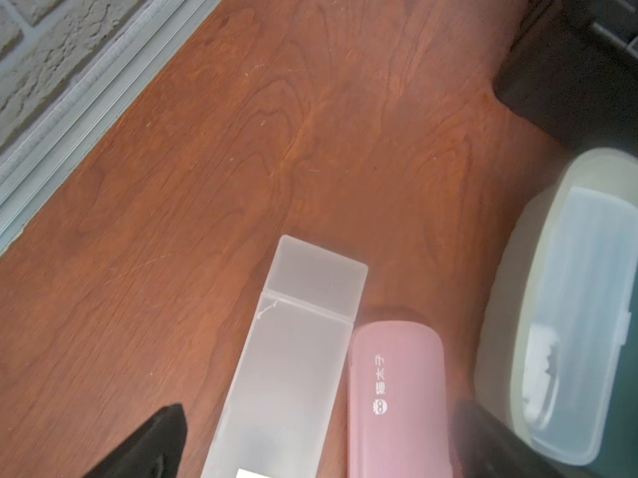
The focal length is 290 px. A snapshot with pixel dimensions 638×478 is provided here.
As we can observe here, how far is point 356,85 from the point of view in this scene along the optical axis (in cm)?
29.0

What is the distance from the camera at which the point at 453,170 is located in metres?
0.286

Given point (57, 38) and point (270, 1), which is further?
point (270, 1)

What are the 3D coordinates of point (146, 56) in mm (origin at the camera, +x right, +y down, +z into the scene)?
(-167, -166, 289)

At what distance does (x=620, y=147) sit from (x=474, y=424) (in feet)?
1.145

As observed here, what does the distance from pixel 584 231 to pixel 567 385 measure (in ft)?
0.414

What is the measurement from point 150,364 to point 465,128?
34.5 centimetres

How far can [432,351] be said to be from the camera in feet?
0.742

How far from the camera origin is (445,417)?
0.219 meters

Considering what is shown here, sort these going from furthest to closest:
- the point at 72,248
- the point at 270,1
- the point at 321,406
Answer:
the point at 270,1, the point at 72,248, the point at 321,406

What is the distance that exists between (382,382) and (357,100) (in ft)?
0.780

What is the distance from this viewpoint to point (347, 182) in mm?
263

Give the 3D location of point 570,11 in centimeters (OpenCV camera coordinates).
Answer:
(19.1, -16.1, 22.3)

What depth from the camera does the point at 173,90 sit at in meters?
0.258

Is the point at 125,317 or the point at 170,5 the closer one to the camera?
the point at 125,317

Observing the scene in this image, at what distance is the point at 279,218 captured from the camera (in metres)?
0.246

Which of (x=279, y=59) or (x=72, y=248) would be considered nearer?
(x=72, y=248)

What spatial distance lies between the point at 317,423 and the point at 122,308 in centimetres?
16.1

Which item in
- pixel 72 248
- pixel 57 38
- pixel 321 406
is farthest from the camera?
pixel 57 38

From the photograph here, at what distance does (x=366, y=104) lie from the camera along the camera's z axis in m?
0.286

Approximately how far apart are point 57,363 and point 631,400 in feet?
1.451

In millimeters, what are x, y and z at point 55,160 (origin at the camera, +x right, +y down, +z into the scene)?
(-222, -62, 249)

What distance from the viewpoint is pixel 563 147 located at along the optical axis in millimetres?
316
